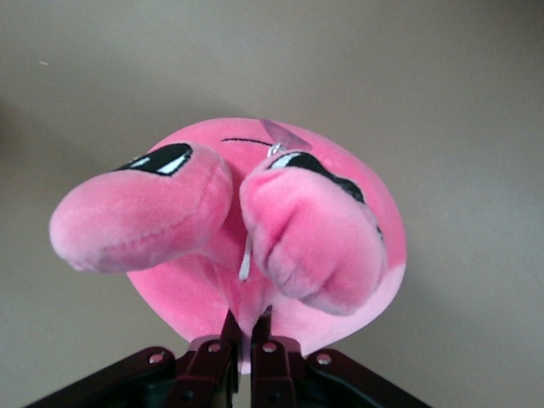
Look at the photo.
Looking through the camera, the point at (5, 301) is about 0.350 m away.
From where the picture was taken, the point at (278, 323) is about 0.146 m away.
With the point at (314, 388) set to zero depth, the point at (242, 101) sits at 0.190 m.
